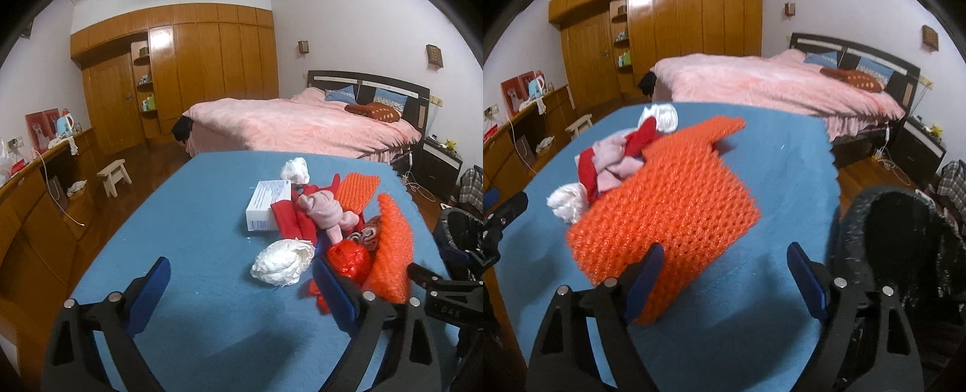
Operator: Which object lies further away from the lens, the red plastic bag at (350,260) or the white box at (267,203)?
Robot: The white box.
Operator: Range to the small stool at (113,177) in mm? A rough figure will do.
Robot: About 1416 mm.
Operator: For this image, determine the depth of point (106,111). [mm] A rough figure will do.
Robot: About 2340 mm.
